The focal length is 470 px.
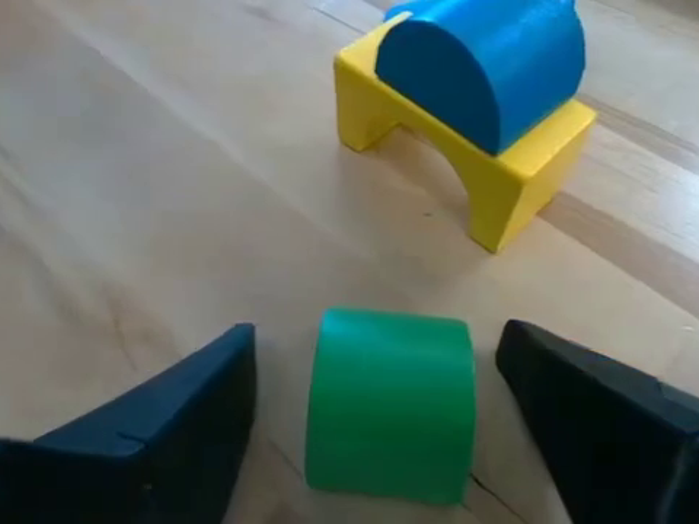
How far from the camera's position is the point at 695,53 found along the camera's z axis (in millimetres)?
152

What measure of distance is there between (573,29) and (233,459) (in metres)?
0.11

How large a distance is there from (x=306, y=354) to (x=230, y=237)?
1.44 inches

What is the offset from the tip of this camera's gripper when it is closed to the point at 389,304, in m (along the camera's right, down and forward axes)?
(0.000, -0.009, 0.001)

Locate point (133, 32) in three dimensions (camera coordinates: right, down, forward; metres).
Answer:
(-0.074, -0.078, 0.160)

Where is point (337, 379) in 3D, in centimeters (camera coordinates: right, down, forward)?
(-0.2, 2.0, 8.0)

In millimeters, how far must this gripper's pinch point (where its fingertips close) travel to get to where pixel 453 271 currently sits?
23

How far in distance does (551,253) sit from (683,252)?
0.03m

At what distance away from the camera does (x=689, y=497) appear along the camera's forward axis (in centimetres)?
5.8

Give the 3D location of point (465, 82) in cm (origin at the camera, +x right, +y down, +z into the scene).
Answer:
(2.3, -3.5, 9.3)

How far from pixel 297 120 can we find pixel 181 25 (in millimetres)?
62

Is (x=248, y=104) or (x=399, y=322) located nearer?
(x=399, y=322)

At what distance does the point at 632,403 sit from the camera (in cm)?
6.8

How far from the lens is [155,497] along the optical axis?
0.198ft

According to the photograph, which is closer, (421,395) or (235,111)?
(421,395)

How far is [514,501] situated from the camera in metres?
0.09

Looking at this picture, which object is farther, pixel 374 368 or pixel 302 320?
pixel 302 320

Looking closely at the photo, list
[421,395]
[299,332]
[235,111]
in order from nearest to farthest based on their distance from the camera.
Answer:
[421,395] → [299,332] → [235,111]

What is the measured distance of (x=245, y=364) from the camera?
0.09m

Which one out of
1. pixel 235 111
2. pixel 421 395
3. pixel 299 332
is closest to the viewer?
pixel 421 395

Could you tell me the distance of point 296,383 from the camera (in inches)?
4.00

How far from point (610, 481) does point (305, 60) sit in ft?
0.45

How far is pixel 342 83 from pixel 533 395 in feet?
0.28

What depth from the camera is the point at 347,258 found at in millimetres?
117

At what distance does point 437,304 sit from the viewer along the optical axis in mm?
111

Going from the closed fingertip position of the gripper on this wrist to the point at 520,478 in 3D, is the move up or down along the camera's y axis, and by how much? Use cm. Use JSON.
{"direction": "down", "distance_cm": 2.4}

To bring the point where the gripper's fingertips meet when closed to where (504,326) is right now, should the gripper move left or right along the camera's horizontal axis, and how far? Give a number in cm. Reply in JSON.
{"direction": "right", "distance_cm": 2.5}
